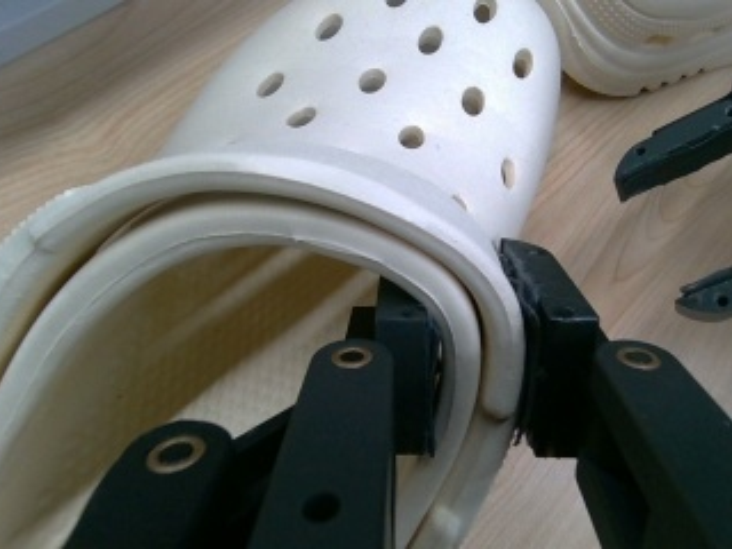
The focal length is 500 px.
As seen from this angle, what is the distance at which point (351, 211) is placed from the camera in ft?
0.255

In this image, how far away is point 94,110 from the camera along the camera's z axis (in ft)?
0.622

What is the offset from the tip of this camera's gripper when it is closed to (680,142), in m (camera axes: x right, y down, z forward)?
(0.076, -0.043, 0.034)

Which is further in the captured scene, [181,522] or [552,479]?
[552,479]

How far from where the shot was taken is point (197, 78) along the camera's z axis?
20.2cm

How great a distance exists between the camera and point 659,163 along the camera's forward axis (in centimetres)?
14.8

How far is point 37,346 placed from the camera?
8.8 centimetres

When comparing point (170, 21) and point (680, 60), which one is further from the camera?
point (680, 60)

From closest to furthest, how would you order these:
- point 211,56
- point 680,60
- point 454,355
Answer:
point 454,355 < point 211,56 < point 680,60

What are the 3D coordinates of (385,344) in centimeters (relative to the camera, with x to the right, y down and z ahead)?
(0.3, 1.1, 7.9)

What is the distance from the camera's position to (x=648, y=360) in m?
0.070

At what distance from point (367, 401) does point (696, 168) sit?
145 mm

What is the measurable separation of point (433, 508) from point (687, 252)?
19.9 cm

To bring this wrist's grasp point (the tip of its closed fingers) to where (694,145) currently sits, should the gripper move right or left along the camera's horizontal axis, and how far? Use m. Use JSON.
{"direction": "right", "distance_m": 0.080}

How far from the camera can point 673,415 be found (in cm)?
5.7

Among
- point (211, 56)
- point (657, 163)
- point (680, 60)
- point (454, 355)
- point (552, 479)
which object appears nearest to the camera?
point (454, 355)

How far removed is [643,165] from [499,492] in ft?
0.402

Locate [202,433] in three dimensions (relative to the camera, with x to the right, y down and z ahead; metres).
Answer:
(-0.020, 0.020, 0.064)

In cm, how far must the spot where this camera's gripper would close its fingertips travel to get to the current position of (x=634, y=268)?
14.4

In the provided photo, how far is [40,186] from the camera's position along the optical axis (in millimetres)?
178

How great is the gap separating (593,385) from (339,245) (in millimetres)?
44

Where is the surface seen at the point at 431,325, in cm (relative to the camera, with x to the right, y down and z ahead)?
(1.1, 0.8, 8.1)

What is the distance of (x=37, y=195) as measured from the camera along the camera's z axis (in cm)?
17.7

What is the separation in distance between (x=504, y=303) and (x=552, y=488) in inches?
5.12

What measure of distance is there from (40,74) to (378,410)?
19.5 cm

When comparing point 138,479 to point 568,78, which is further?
point 568,78

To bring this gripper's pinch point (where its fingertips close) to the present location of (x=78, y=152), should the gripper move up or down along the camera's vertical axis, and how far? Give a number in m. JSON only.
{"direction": "up", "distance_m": 0.045}
